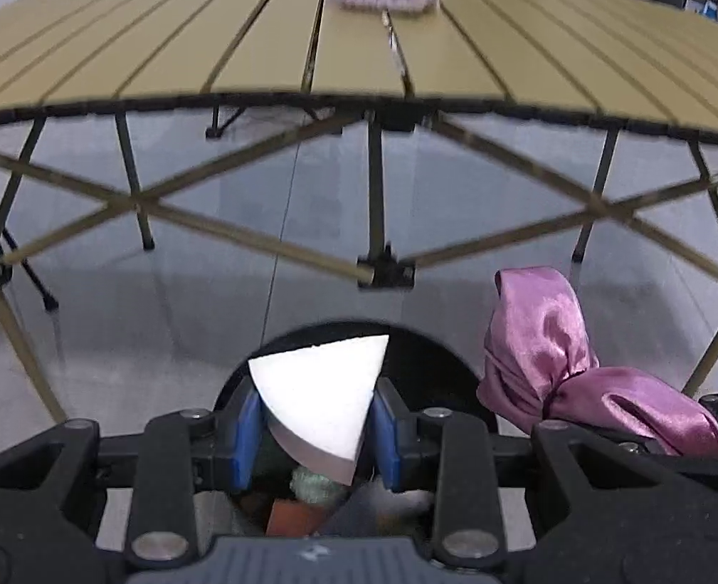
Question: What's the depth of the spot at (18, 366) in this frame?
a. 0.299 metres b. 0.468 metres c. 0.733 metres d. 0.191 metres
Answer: c. 0.733 metres

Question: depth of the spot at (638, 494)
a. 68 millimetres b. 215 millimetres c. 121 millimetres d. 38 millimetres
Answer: a. 68 millimetres

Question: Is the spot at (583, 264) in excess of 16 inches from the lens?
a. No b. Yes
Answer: b. Yes

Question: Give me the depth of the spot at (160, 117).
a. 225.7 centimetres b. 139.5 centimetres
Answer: b. 139.5 centimetres

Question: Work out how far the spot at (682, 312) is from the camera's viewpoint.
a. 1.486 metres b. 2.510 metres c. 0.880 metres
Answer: c. 0.880 metres

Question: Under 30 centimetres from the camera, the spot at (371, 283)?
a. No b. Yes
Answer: a. No

